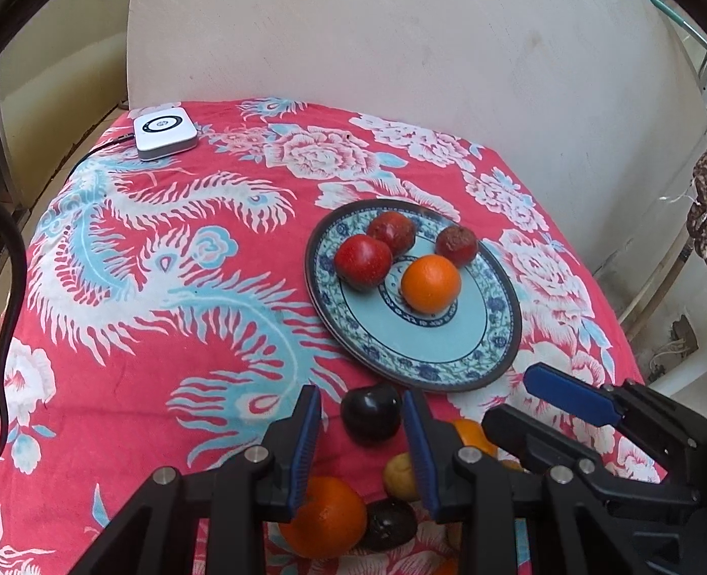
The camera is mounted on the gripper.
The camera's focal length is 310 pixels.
From the camera's viewpoint, the closer of the point at (123, 265) and the point at (244, 458) is the point at (244, 458).
From the camera's viewpoint, the closer of the point at (471, 127) and the point at (245, 120) is the point at (245, 120).
From the camera's viewpoint, the closer of the point at (512, 508) and the point at (159, 175) is the point at (512, 508).
In this image, the depth of the point at (234, 182) is roughly 0.220 m.
The point at (244, 458) and the point at (159, 175) are 0.232 m apart.
Going straight from the point at (471, 127) to the point at (234, 182) covers 0.377 m.
